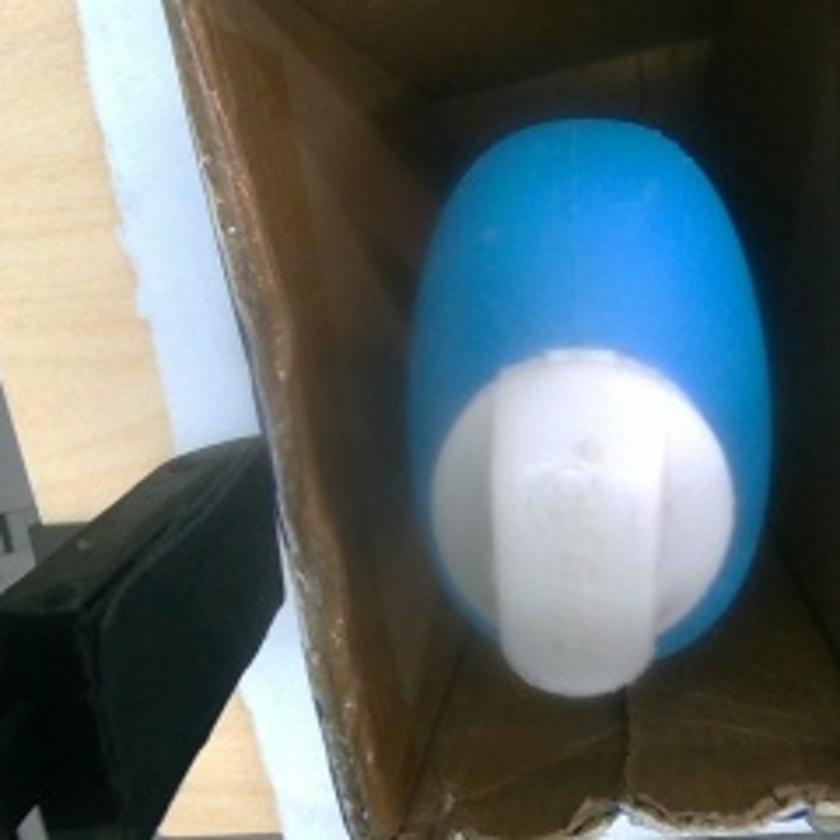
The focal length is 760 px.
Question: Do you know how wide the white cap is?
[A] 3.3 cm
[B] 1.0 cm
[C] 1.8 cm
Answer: A

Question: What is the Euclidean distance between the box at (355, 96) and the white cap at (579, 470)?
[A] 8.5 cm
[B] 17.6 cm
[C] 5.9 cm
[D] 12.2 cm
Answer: D

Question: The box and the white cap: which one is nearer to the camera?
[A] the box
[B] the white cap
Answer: B

